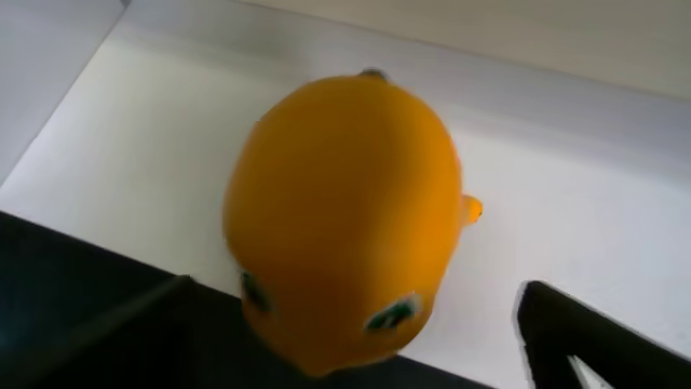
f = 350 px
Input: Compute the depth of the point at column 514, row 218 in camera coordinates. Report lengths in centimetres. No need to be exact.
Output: 19
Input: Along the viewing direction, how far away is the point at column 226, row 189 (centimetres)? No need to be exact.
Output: 21
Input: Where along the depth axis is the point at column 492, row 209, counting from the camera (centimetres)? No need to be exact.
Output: 20
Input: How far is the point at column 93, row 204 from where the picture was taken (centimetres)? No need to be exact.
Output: 21
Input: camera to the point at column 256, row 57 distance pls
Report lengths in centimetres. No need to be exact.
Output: 24
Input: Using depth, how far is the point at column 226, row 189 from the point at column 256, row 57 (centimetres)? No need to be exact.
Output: 10
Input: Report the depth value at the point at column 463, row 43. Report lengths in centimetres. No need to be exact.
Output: 23
